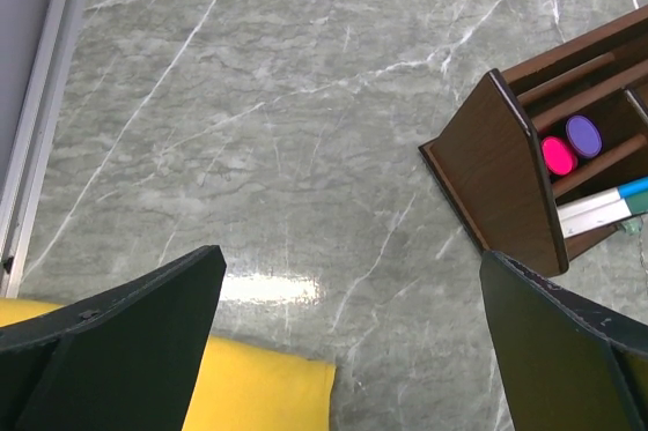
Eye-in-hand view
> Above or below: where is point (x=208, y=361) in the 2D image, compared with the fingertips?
below
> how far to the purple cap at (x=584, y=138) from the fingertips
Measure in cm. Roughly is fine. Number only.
19
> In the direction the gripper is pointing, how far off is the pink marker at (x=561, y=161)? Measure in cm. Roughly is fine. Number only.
12
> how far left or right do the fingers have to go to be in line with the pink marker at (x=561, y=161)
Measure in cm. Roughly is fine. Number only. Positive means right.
13
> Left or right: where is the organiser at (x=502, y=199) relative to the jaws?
right
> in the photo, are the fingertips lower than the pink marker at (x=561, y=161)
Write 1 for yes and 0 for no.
1
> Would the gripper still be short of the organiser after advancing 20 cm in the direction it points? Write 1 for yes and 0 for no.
0
